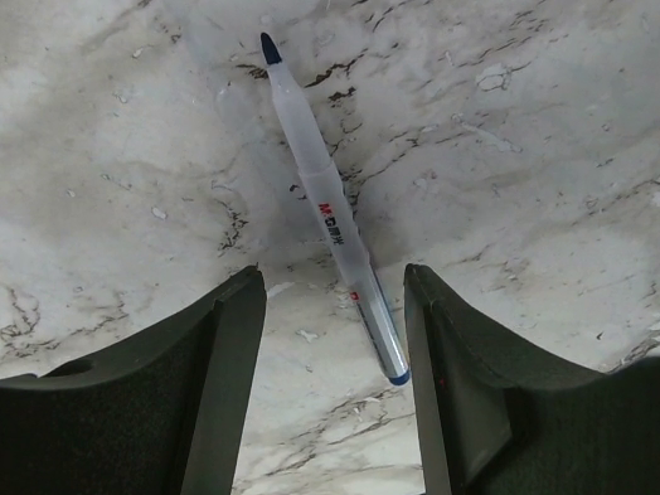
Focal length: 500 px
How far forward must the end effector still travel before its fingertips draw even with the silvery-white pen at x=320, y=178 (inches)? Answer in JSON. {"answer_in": 0.3}
